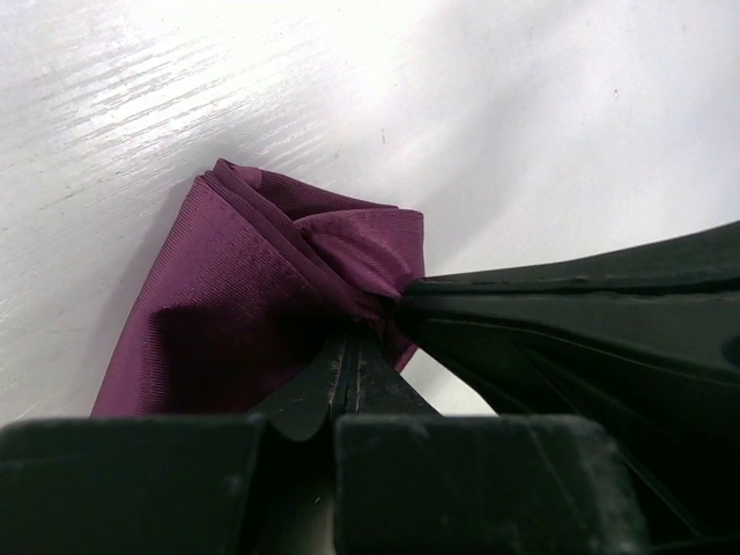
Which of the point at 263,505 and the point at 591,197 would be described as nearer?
the point at 263,505

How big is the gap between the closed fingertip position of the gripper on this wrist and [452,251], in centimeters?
6.2

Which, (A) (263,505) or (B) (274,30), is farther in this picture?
(B) (274,30)

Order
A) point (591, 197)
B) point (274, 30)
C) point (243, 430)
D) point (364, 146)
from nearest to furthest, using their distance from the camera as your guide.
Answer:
point (243, 430) → point (274, 30) → point (364, 146) → point (591, 197)

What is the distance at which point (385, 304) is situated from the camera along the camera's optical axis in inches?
5.04

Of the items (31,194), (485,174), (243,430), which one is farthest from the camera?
(485,174)

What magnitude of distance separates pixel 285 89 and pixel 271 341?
0.074 m

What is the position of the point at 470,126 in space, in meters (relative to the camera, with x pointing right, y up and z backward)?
(0.039, 0.064, -0.182)

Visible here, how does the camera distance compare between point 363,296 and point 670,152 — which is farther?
point 670,152

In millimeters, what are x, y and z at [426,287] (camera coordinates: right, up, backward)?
(14, -1, -118)

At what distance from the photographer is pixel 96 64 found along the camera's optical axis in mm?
105

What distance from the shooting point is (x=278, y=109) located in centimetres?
13.3

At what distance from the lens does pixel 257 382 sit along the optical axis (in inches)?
4.90

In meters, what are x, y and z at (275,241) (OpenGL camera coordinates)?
(-0.024, 0.011, -0.112)

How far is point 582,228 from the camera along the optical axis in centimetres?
24.6

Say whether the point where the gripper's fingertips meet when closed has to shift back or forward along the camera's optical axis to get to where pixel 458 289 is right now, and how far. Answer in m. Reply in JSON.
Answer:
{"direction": "back", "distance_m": 0.038}

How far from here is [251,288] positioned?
0.113m

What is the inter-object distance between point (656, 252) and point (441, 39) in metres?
0.117

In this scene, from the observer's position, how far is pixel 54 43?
0.100 m

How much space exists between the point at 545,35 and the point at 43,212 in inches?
8.11

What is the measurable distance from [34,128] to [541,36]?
0.645ft

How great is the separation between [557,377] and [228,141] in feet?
0.341

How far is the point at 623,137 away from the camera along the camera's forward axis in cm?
25.8

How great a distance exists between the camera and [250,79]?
12.7 cm

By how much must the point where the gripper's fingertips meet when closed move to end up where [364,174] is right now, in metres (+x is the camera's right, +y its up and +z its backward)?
(0.003, 0.054, -0.006)

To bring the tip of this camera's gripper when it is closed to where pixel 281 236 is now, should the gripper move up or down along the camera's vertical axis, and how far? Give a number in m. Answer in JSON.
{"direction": "up", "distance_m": 0.028}

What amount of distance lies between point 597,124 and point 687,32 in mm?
122
